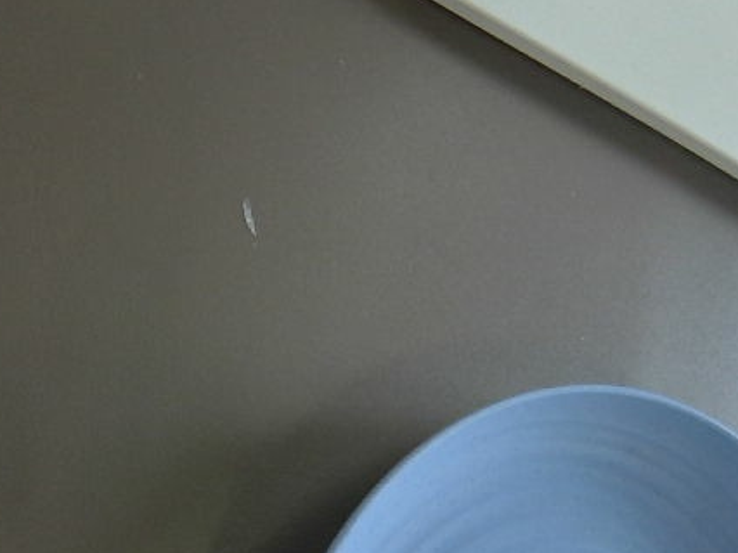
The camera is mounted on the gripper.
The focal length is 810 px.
How far is the spot at <291, 328> from me, looking through this camera?

About 239 millimetres from the camera.

distance from the spot at <660, 496> to the spot at <475, 110>?

Approximately 146 millimetres.

Tell me the distance from the viewpoint to the spot at <524, 507>.

247 millimetres from the camera.

Along the viewing direction, how far away is the spot at <475, 110>?

Roughly 295 millimetres from the viewpoint.

